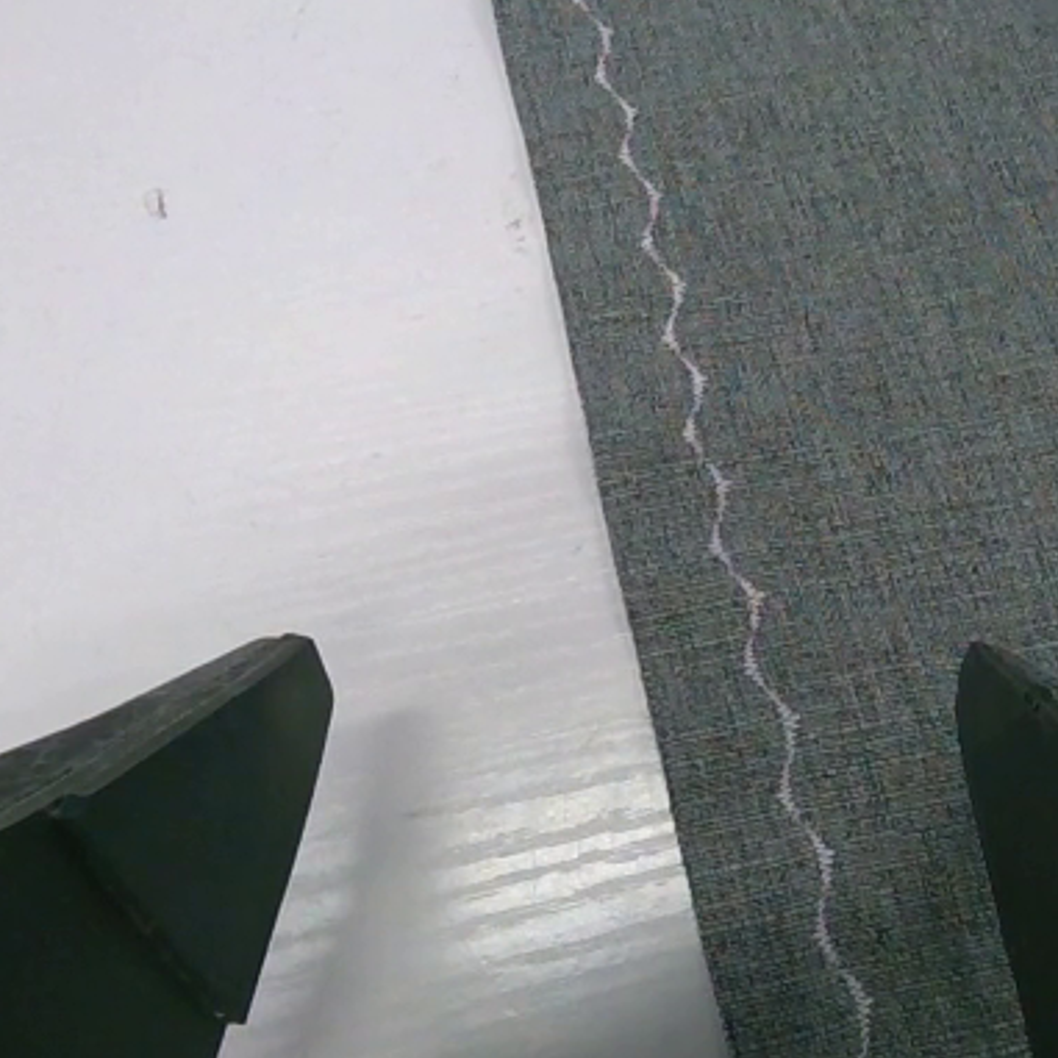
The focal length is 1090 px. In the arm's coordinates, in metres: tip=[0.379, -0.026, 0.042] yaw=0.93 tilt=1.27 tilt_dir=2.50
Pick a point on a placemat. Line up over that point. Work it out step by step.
Placemat: at (945, 356)
Where the gripper would land: (642, 710)
Error right in the image ≈ 0.056 m
Error up in the image ≈ 0.068 m
Image right, in the arm's axes = (cos(yaw), sin(yaw)) = (cos(0.93), sin(0.93)) = (0.598, 0.802)
Image up, in the arm's axes = (-sin(yaw), cos(yaw)) = (-0.802, 0.598)
Move = error right * image right + error up * image up = 0.056 * (0.598, 0.802) + 0.068 * (-0.802, 0.598) = (-0.021, 0.086) m
Goal = tip + move = (0.379, -0.026) + (-0.021, 0.086) = (0.358, 0.060) m
Distance to move = sqrt((-0.021)^2 + 0.086^2) = 0.089 m
Lined up already (within 0.02 m)? 0.089 >= 0.02, so no
